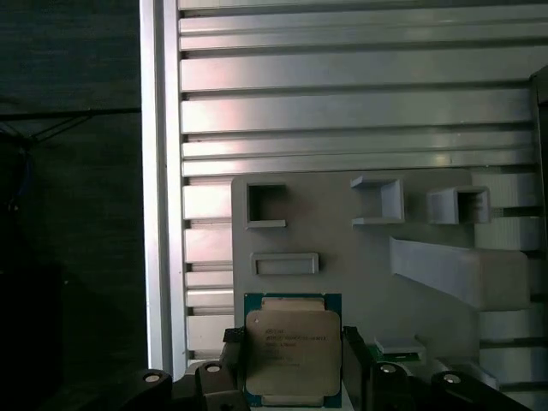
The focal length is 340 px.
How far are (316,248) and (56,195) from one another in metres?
1.16

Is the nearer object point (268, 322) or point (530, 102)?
point (268, 322)

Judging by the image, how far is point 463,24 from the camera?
1.037 feet

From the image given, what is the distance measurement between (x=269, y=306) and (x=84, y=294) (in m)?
1.19

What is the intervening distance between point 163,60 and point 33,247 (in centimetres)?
112.2

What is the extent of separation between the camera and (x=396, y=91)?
0.32 meters

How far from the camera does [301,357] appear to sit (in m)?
0.15

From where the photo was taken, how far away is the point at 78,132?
1.17 metres

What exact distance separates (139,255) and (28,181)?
1.526ft

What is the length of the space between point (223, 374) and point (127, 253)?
3.755 ft

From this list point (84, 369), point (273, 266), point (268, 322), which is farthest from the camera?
point (84, 369)

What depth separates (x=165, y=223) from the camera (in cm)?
31.7

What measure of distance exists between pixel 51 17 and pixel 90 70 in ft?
0.80

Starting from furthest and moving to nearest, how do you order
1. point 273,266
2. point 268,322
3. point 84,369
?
point 84,369
point 273,266
point 268,322

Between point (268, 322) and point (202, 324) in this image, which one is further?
point (202, 324)

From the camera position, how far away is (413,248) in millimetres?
257

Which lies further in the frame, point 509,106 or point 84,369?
point 84,369

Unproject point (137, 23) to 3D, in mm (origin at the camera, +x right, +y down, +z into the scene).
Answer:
(-478, -657, 1191)

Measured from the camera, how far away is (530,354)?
0.30 m

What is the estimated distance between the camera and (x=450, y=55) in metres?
0.32

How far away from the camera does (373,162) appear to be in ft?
1.03

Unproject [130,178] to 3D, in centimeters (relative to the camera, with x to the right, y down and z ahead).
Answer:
(-48.4, -10.4, 115.8)

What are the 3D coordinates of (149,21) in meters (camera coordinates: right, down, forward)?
(-0.117, -0.178, 0.319)
